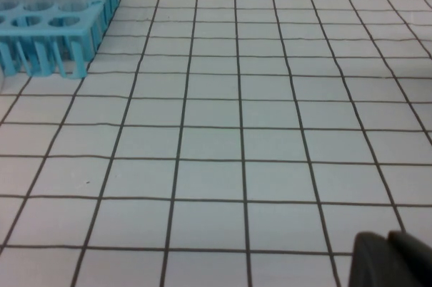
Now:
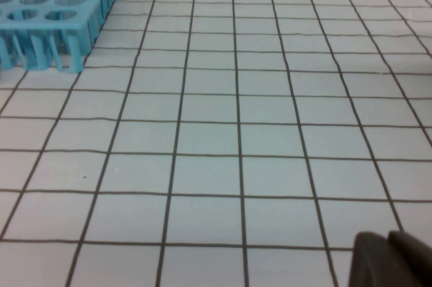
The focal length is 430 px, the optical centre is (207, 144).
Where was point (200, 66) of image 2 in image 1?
[202, 71]
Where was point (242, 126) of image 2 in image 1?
[245, 131]
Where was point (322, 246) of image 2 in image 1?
[326, 251]
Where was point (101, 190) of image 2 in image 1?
[104, 195]
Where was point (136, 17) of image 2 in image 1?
[139, 23]
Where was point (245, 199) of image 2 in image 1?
[249, 204]
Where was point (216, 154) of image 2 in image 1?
[218, 159]
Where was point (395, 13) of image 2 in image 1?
[398, 18]
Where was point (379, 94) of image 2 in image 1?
[382, 98]
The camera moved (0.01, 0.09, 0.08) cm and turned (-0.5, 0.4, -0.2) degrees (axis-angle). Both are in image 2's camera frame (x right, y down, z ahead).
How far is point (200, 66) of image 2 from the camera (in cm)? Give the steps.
Match in image 1: (202, 71)
Lens distortion: small
With the camera's turn undone = (202, 71) rotated by (0.5, -0.4, 0.2) degrees = (199, 67)
Parallax in x = 199 - 200 = -1 px, too small to triangulate
Depth ≈ 39.5 cm
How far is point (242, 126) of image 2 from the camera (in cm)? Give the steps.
Match in image 1: (245, 131)
Lens distortion: small
With the camera's turn undone = (245, 131) rotated by (0.5, -0.4, 0.2) degrees = (242, 127)
Parallax in y = 127 - 126 = 1 px, too small to triangulate
Depth ≈ 33.1 cm
